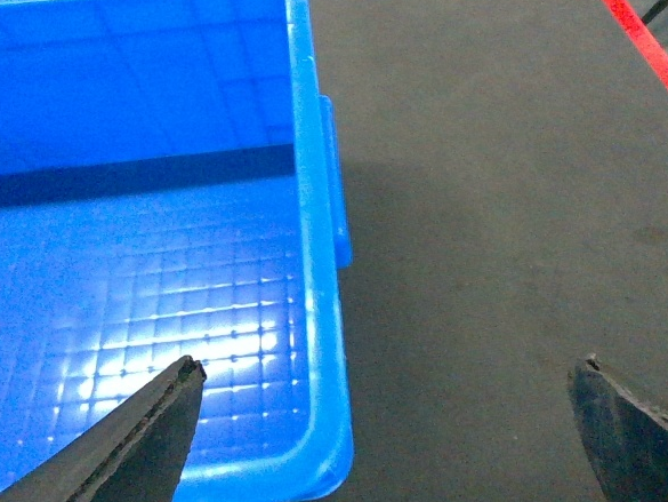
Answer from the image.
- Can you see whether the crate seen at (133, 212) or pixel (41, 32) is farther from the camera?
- the crate seen at (133, 212)
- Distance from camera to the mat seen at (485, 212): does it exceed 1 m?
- nope
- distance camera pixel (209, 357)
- 34.6 cm
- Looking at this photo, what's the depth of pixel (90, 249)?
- 40.6 cm
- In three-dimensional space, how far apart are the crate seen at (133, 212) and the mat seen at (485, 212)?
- 32.0 cm
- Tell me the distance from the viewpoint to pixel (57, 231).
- 41.8 cm
